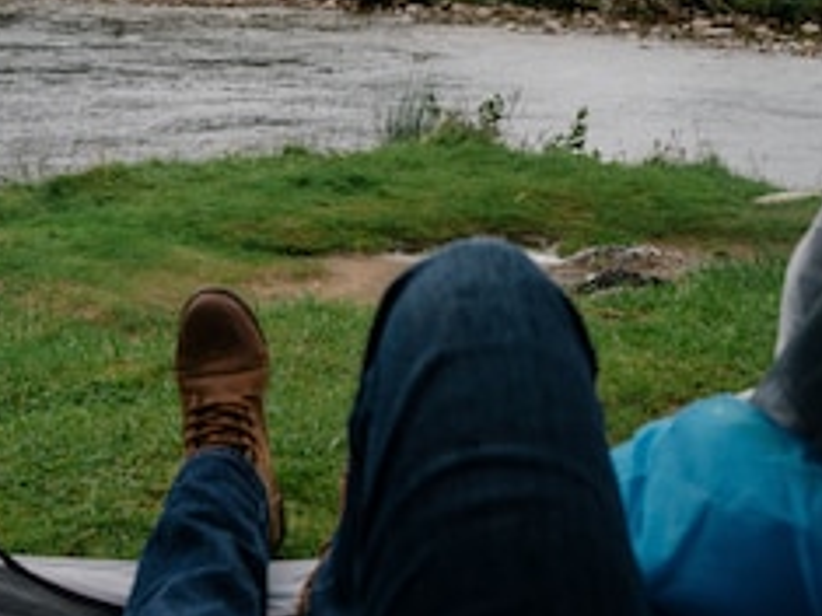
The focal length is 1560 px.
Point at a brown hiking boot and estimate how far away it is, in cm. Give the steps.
Position in the image: (229, 386)
Endpoints: (201, 292), (274, 551)
Size in pixels = sqrt((274 - 201)^2 + (551 - 292)^2) = 269 px
Real size: about 25.0 cm
Distance = focal length * real size / size in pixels = 1560 * 25.0 / 269 = 145.0 cm
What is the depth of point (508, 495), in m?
0.94
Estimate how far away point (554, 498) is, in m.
0.94
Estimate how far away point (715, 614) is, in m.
1.15
